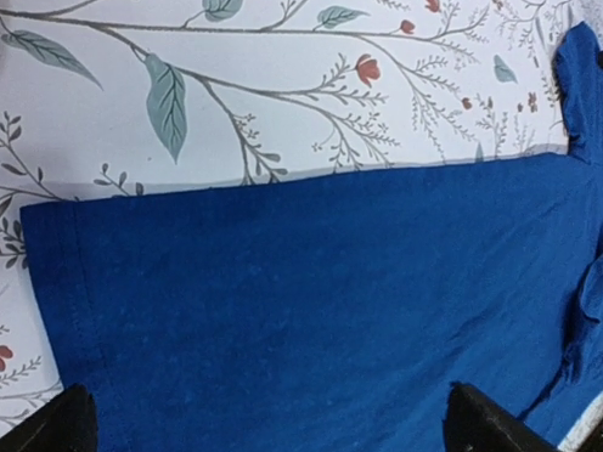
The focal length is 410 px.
Distance of the spot at pixel (x=513, y=237) from the lens? 10.5 in.
Which one's further back, the spot at pixel (x=361, y=275) or the spot at pixel (x=56, y=35)? The spot at pixel (x=361, y=275).
From where the camera sits, does the spot at pixel (x=368, y=68) lie nearer than the spot at pixel (x=474, y=50)? Write 1 for yes and 0 for no. 1
Which one is closer up, the spot at pixel (x=175, y=317) or the spot at pixel (x=452, y=265)? The spot at pixel (x=175, y=317).
What is the distance between the spot at pixel (x=175, y=317) and the spot at pixel (x=452, y=265), measured point to point? 6.3 in.
